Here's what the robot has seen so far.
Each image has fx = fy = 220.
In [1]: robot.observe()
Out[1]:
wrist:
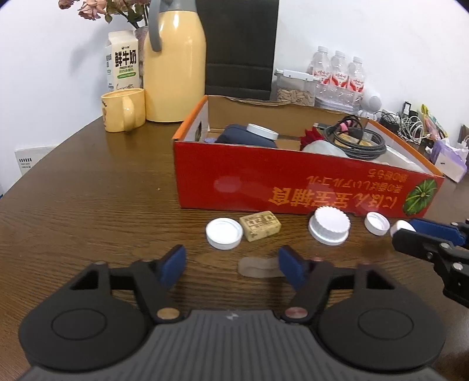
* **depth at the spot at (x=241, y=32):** 43.9 centimeters
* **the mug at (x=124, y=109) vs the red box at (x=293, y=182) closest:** The red box
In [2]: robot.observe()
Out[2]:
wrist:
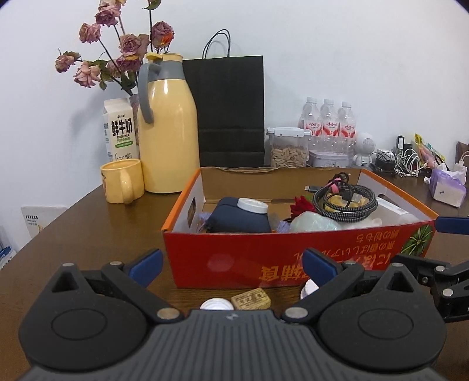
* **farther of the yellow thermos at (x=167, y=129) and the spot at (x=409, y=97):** The spot at (x=409, y=97)
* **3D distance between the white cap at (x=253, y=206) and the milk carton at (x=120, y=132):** 42.7 centimeters
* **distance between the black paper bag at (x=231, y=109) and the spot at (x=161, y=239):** 39.2 centimeters
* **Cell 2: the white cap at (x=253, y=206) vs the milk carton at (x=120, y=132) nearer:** The white cap
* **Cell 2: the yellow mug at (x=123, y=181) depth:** 37.6 centimeters
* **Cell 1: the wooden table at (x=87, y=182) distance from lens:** 24.3 centimeters
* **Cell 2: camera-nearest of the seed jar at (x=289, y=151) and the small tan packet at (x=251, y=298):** The small tan packet
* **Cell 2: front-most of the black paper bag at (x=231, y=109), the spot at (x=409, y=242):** The spot at (x=409, y=242)
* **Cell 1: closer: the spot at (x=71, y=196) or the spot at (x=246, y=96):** The spot at (x=71, y=196)
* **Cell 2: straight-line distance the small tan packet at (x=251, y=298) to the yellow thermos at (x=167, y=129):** 36.5 centimeters
